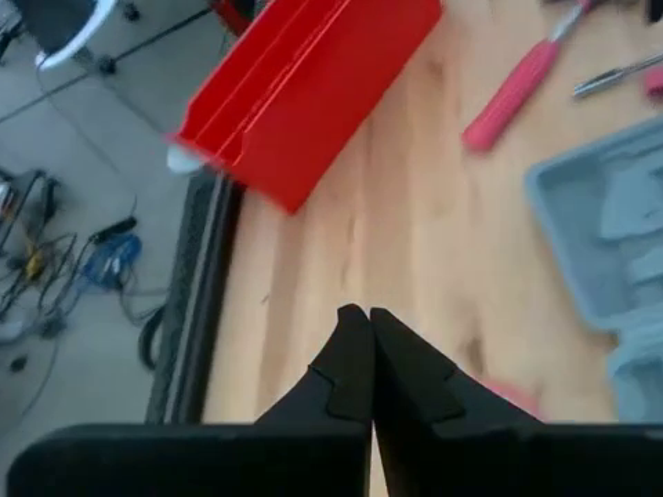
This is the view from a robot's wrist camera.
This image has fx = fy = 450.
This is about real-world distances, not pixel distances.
measured distance point (455, 221) to point (376, 71) = 0.175 m.
point (455, 221) camera distance = 0.340 m.
distance from camera to point (408, 188) = 0.376 m.
point (503, 227) camera depth = 0.319 m.
point (376, 71) depth estimate = 0.420 m.
estimated depth of point (89, 36) = 1.393 m.
foreground pick, point (4, 73) vs point (491, 283) = Point (491, 283).
